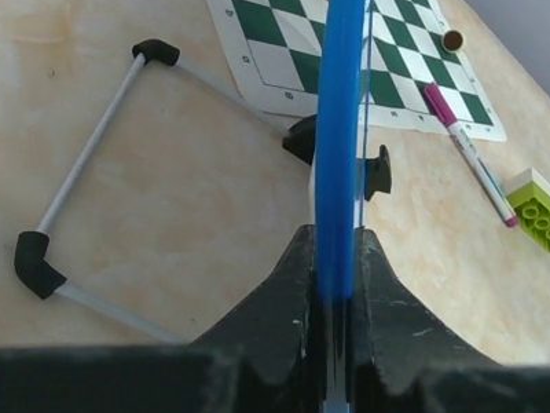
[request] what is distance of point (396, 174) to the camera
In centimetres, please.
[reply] Point (396, 174) sits about 41.9 cm away.
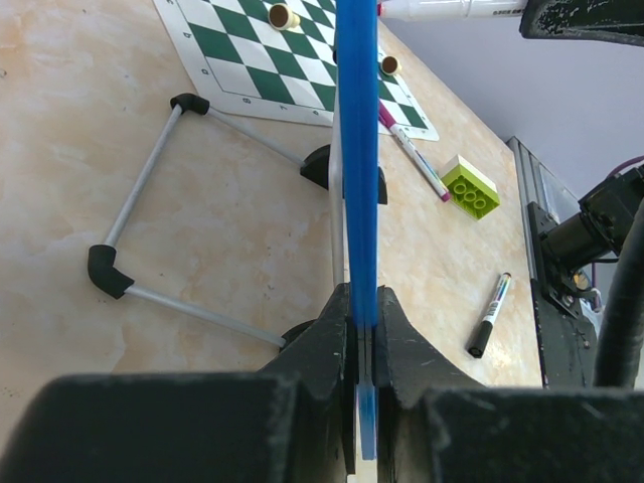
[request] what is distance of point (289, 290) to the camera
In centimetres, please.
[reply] Point (289, 290) sits about 26.6 cm away.
